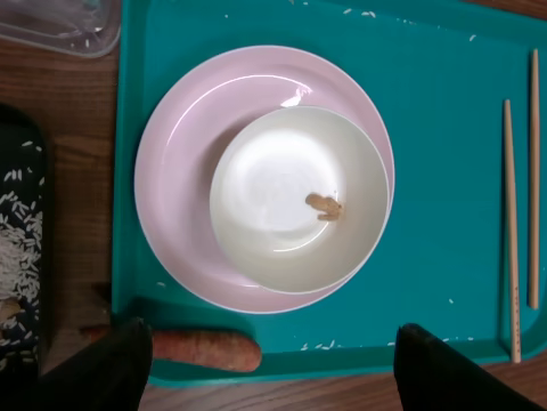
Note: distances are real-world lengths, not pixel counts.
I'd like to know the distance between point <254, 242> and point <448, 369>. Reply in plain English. Around 206 mm, point to point.
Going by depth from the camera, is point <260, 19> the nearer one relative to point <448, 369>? no
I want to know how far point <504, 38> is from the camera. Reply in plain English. Somewhere near 313 mm.
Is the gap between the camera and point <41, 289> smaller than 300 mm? yes
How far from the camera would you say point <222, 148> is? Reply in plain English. 260 mm, roughly.
